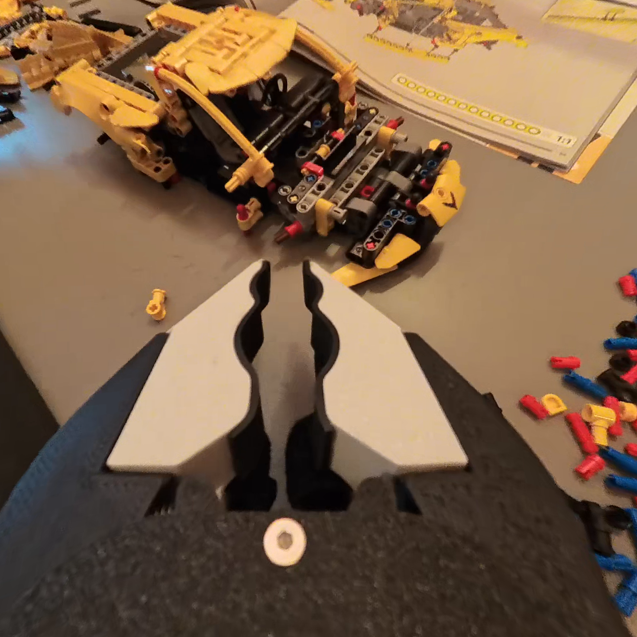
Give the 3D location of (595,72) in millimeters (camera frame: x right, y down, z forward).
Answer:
(193, -173, 252)

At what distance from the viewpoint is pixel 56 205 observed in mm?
220

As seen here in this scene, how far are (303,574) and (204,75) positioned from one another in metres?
0.200

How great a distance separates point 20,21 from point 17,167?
0.674 ft

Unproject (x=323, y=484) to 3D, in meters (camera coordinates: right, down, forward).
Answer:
(0.001, 0.069, 0.151)

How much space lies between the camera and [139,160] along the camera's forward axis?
0.693 ft

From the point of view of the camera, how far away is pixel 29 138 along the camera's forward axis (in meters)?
0.249

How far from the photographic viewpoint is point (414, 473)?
0.217 ft

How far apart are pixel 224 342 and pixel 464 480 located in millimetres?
60

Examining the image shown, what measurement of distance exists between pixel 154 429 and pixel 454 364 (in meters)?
0.141

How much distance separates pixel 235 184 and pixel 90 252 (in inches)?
4.28

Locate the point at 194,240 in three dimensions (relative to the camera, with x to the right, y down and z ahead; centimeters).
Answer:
(-7.6, -4.8, 20.6)

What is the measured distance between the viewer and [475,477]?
0.065 meters

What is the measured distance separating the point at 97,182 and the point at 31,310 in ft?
0.325

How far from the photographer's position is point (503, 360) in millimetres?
172

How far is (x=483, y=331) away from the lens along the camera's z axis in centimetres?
17.8

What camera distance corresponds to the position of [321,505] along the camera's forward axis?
0.485 feet

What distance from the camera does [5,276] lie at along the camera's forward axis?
0.197 m
